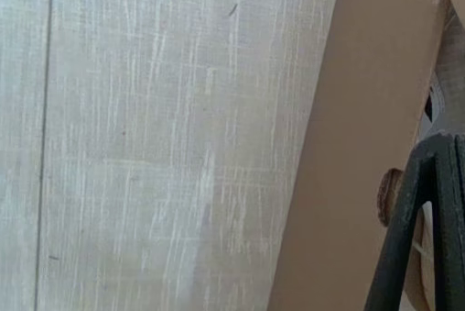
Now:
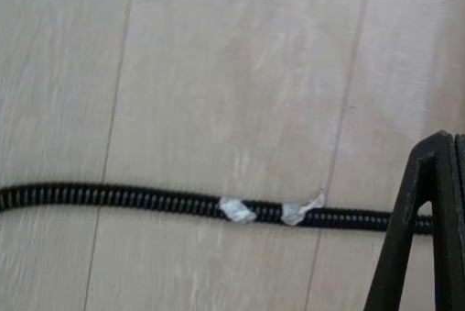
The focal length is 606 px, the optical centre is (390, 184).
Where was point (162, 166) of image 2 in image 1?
out of view
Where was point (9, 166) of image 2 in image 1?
out of view
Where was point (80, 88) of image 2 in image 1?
out of view
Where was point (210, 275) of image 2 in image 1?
out of view
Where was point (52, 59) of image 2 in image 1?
out of view
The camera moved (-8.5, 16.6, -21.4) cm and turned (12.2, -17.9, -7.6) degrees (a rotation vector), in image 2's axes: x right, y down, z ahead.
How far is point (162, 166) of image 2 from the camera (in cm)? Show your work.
Same point in image 1: out of view, so can't triangulate
Depth ≈ 57.4 cm
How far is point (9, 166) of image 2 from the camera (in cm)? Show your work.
Same point in image 1: out of view, so can't triangulate
Depth ≈ 55.2 cm
